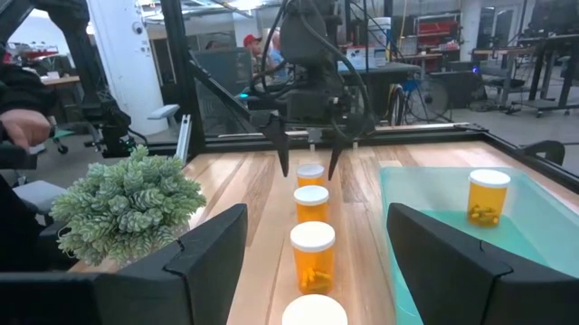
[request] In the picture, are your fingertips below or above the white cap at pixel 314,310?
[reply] In the picture, the fingertips are above the white cap at pixel 314,310.
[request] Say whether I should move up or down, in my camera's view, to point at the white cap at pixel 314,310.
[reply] Needs to go down.
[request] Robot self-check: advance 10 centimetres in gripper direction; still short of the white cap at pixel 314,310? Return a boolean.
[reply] False
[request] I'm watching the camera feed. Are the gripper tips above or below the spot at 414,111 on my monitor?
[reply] The gripper tips appear below the spot at 414,111 in the image.
